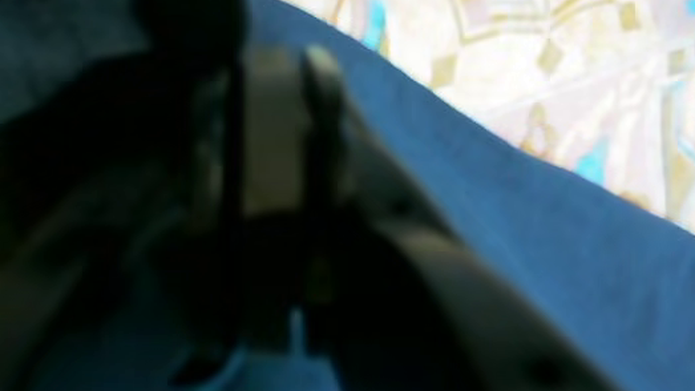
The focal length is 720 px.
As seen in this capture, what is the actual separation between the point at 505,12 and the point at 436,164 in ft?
0.14

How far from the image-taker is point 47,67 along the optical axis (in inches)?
4.52

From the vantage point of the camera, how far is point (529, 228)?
7.58 inches

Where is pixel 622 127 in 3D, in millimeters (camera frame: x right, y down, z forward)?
(75, -20, 209)

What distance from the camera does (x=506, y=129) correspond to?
0.18 meters

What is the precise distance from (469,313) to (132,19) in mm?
78

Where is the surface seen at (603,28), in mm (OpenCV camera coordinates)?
(67, -45, 198)

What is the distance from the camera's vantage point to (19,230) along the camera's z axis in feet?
0.40

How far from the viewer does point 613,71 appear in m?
0.20

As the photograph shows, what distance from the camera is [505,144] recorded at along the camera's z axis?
184mm

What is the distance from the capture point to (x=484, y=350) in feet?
0.22

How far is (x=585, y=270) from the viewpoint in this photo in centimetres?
20.6

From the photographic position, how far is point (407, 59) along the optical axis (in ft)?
0.54

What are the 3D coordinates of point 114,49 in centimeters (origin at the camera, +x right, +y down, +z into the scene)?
(-4.0, -2.5, 11.8)
